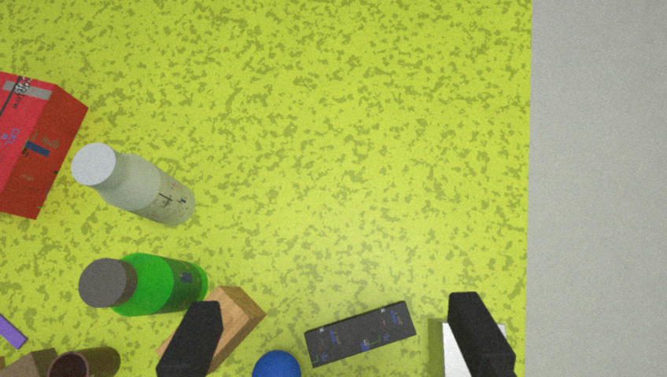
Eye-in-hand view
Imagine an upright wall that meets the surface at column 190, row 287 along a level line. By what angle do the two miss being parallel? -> 0 degrees
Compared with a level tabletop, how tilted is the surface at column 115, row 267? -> 0 degrees
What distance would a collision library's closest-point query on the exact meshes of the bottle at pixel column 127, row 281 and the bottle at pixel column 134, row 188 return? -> 3.6cm
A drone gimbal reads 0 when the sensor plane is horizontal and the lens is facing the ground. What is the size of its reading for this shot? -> 16 degrees
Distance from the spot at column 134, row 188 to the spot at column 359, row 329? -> 20.5cm
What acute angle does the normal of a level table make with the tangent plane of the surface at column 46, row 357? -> 0 degrees
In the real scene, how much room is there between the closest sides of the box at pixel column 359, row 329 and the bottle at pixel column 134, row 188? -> 15.3cm
